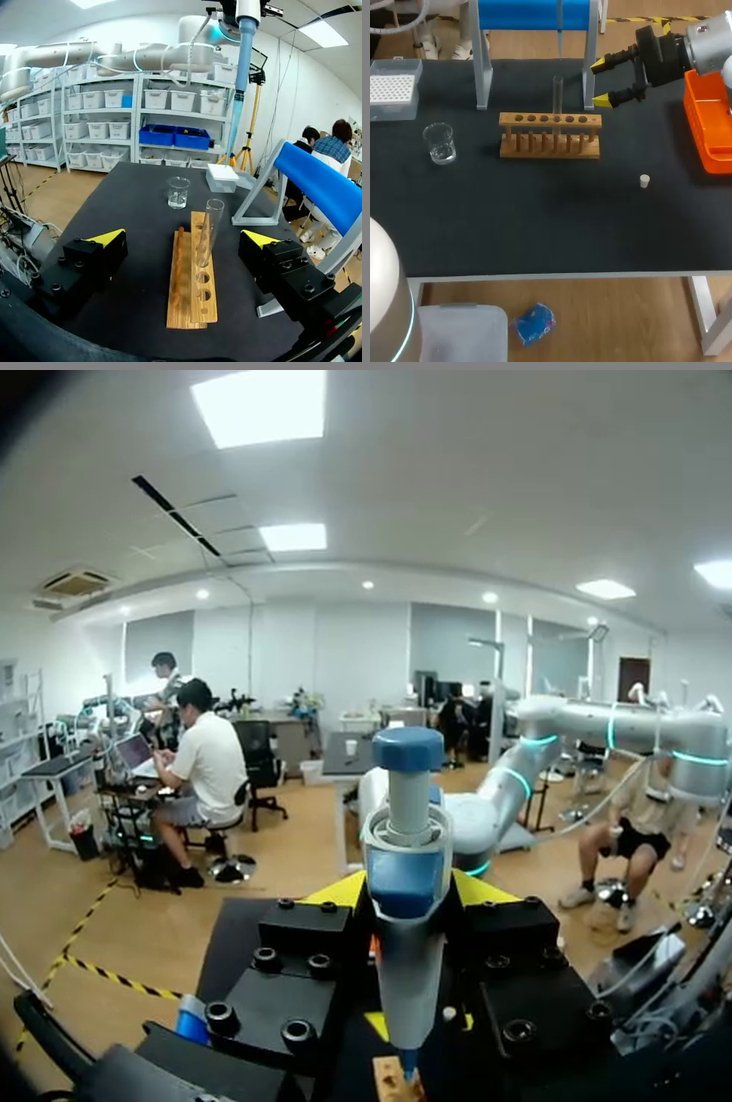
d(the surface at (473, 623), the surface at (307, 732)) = 3.62 m
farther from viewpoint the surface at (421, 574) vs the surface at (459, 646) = the surface at (459, 646)
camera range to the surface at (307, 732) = 3.90 m
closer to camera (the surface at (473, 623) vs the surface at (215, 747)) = the surface at (215, 747)
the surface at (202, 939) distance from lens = 1.36 m
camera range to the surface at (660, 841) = 1.18 m
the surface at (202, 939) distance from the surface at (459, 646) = 5.53 m
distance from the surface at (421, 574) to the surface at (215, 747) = 3.06 m
